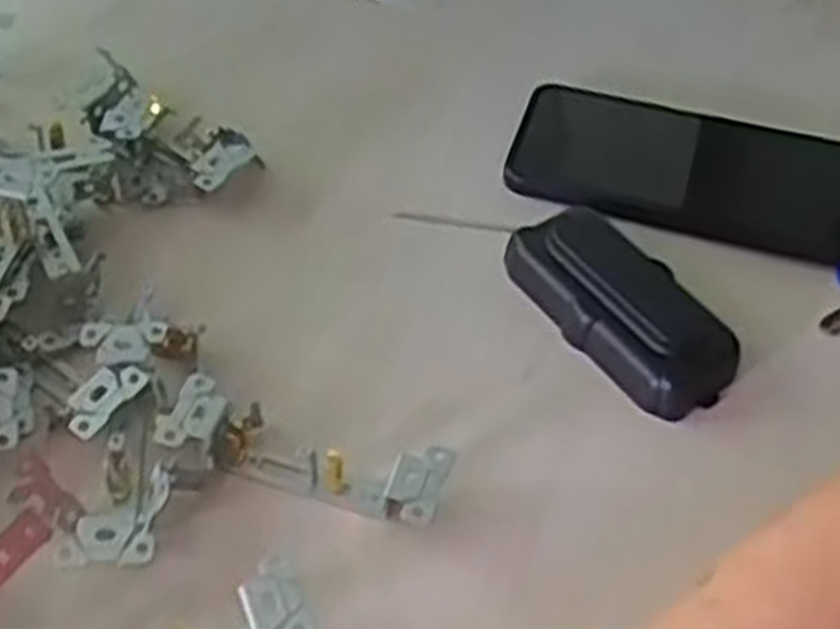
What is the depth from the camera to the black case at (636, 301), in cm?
47.9
